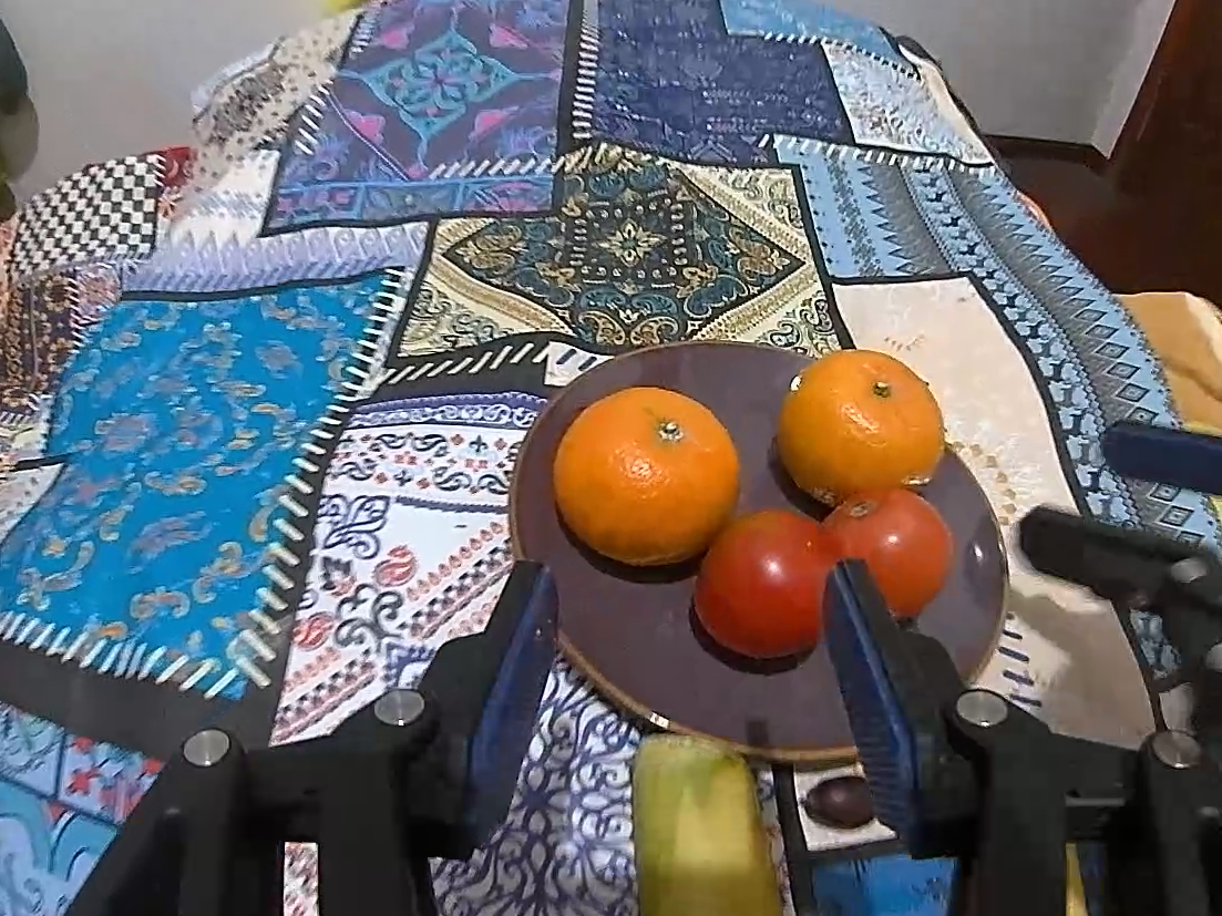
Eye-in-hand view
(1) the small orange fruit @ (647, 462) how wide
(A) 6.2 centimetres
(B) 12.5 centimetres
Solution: A
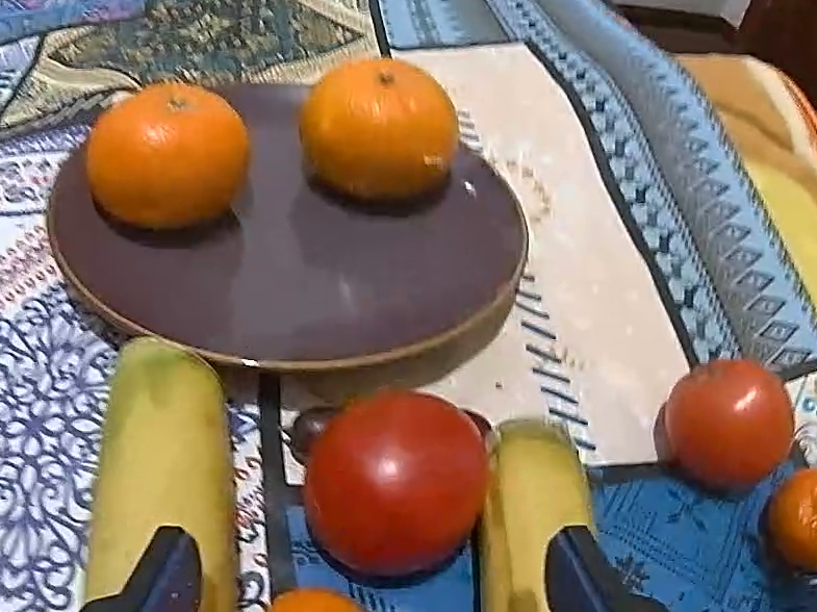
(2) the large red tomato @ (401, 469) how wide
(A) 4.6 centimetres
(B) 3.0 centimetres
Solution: A
